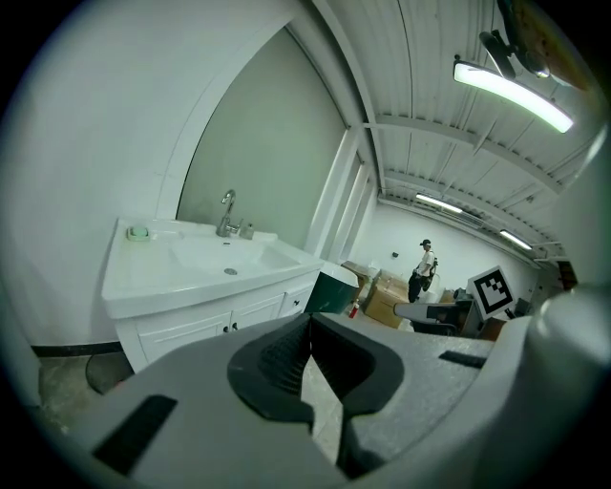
### How far off is the tap at (227, 211) from whoever took this picture (millimetres)? Answer in a sentence.
The camera is separated from the tap at (227, 211) by 723 mm.

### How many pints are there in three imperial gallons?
There are 24 pints in three imperial gallons.

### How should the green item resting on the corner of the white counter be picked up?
It should be grasped gently by its sides and lifted straight up, as it may be slippery if wet.

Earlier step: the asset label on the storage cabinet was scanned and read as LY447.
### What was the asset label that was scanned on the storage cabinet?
The label was LY447.

### Tell me the distance from the viewpoint to pixel (200, 231). (in millimetres) Tell me briefly.
The scene depth at pixel (200, 231) is 662 mm.

### Let me know whether pixel (286, 187) is farther from the camera than 3200 mm. Return a boolean.
False

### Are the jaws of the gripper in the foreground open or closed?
Nearly closed

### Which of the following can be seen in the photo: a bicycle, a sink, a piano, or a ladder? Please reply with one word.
Sink

### Which one is less deep in the scene, pixel (276, 190) or pixel (273, 265)? Answer in a sentence.
Pixel (276, 190) and pixel (273, 265) differ in depth, and the closer of them is pixel (273, 265).

